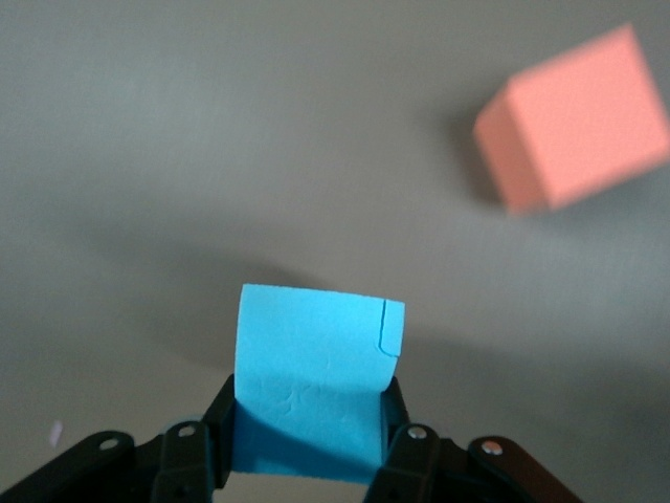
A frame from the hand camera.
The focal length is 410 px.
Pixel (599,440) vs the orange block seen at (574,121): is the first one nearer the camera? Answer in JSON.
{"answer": false}
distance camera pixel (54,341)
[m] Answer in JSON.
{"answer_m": 0.277}
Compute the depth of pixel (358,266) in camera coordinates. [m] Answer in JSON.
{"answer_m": 0.258}
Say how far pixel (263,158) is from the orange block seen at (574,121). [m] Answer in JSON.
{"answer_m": 0.174}
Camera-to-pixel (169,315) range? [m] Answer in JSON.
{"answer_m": 0.270}
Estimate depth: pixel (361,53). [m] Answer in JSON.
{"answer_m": 0.253}
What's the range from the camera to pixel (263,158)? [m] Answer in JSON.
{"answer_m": 0.261}
